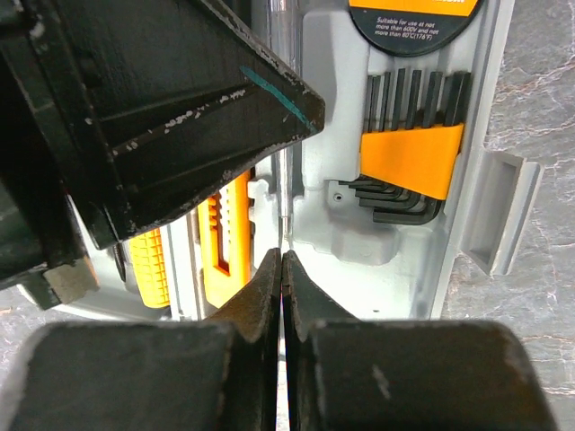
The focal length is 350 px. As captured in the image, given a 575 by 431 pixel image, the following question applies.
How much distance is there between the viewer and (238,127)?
105 millimetres

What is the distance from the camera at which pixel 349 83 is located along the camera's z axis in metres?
0.131

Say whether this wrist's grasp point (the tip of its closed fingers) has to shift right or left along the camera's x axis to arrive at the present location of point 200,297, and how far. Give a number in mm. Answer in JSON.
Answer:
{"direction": "left", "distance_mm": 43}

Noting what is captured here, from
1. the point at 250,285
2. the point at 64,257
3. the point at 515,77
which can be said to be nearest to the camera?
the point at 64,257

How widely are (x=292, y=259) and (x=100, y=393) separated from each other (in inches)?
3.99

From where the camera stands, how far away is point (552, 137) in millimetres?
135

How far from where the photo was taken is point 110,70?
0.077 meters

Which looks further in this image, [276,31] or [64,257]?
[276,31]

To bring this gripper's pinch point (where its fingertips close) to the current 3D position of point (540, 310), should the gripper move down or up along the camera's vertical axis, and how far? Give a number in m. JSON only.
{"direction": "down", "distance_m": 0.026}

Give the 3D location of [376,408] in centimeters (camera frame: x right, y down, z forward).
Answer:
(0.8, 1.6, 3.0)

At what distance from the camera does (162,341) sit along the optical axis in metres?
0.034

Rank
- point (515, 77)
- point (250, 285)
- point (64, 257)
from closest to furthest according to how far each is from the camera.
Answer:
point (64, 257) < point (250, 285) < point (515, 77)

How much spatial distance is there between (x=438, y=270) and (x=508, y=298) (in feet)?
0.159

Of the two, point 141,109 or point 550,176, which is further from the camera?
point 550,176

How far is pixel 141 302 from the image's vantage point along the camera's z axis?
214 mm

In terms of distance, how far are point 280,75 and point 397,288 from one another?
0.374 ft

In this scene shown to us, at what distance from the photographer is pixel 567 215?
0.471 feet

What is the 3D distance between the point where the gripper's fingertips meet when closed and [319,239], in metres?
0.022

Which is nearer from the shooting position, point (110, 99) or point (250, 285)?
point (110, 99)

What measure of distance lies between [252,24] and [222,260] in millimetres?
107

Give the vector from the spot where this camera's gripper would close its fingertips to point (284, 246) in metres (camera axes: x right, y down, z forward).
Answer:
(0.001, -0.003, 0.019)

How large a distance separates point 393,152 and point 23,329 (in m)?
0.316

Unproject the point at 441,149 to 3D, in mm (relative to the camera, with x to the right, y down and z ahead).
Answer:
(57, -25, 129)

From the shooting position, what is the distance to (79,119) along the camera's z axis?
0.223 feet

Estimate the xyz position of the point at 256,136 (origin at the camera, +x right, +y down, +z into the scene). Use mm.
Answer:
(-9, -26, 111)

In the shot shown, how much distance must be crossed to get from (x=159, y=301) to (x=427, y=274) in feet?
0.453

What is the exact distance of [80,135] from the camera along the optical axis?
0.069 meters
